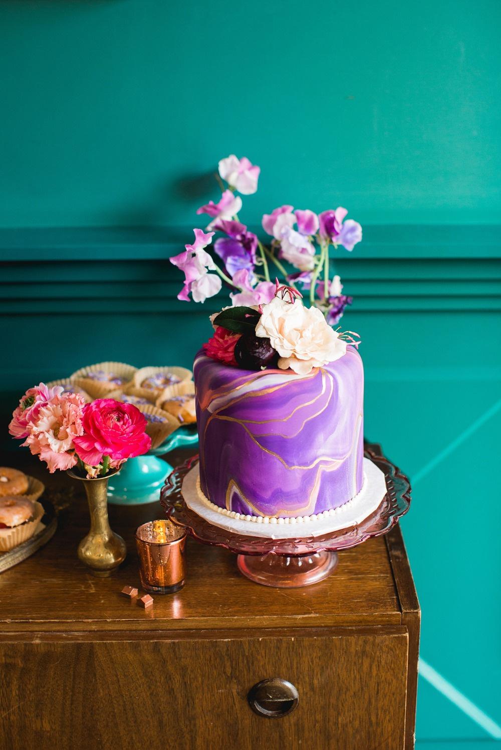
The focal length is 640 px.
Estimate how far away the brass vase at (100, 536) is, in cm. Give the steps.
Opposite edges: (92, 478), (104, 575)
Physical span ≈ 13.8 cm
Span in the image = √((104 − 92)² + (575 − 478)²) = 98 px
Distance = focal length × physical span ÷ span in the image = 640 × 13.8 ÷ 98 = 90.1 cm
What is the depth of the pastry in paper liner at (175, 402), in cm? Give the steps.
Opposite edges: (184, 381), (184, 424)
Physical span ≈ 7.6 cm
Span in the image = 424 − 381 = 43 px
Distance = focal length × physical span ÷ span in the image = 640 × 7.6 ÷ 43 = 113.1 cm
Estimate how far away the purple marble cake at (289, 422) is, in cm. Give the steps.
Opposite edges: (197, 432), (363, 432)
Physical span ≈ 20.5 cm
Span in the image = 363 − 197 = 166 px
Distance = focal length × physical span ÷ span in the image = 640 × 20.5 ÷ 166 = 79.0 cm
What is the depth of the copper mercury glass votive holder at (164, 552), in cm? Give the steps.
Opposite edges: (160, 519), (160, 593)
Physical span ≈ 9.9 cm
Span in the image = 593 − 519 = 74 px
Distance = focal length × physical span ÷ span in the image = 640 × 9.9 ÷ 74 = 85.6 cm
